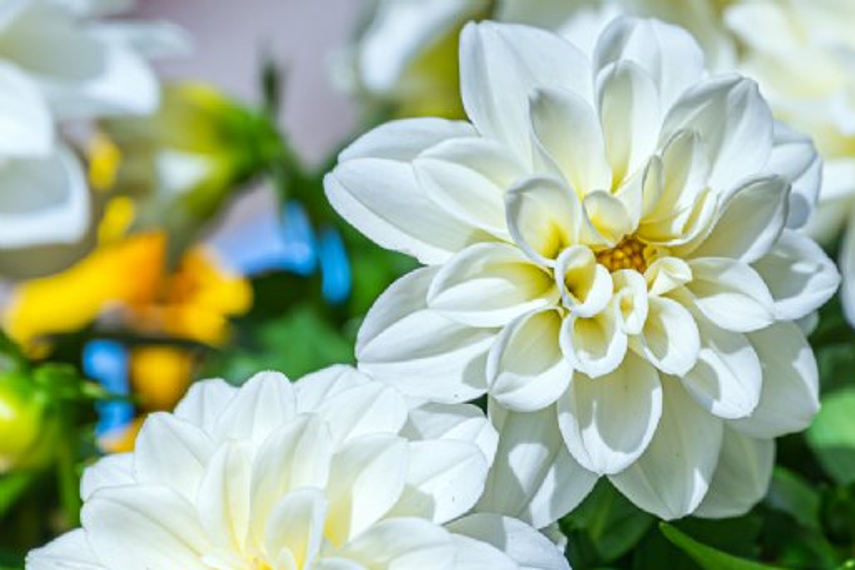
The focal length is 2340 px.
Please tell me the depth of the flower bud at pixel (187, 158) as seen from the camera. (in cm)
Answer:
Around 56.8 cm.
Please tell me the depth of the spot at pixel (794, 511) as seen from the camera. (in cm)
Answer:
Around 45.1 cm.
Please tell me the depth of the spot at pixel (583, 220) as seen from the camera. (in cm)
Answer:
Around 37.9 cm.
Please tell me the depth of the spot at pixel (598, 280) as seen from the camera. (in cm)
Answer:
Around 38.0 cm.
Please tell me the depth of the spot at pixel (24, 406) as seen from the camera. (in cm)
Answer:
Around 45.1 cm.
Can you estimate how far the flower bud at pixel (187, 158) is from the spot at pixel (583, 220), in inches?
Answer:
approx 8.3 in
